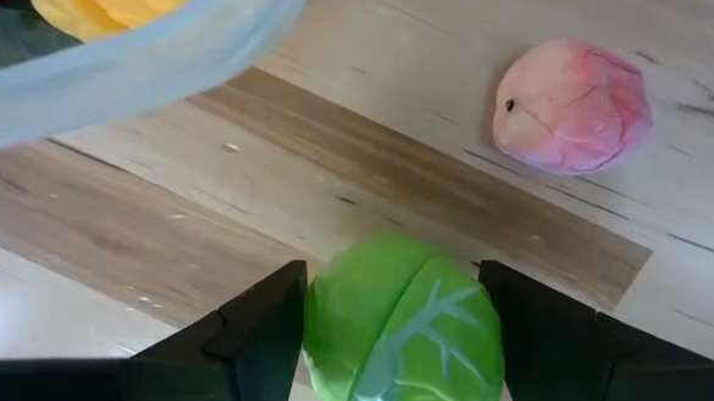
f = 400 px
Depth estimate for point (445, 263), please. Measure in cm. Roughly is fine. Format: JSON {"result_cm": 9}
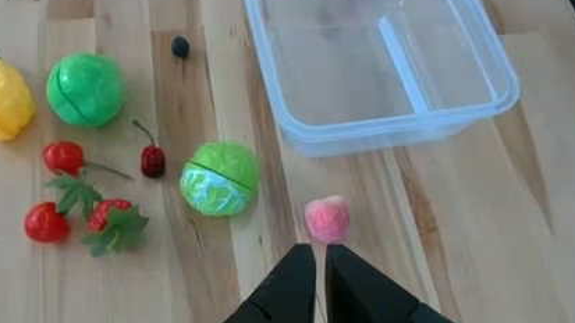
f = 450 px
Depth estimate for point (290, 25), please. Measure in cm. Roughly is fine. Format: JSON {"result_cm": 40}
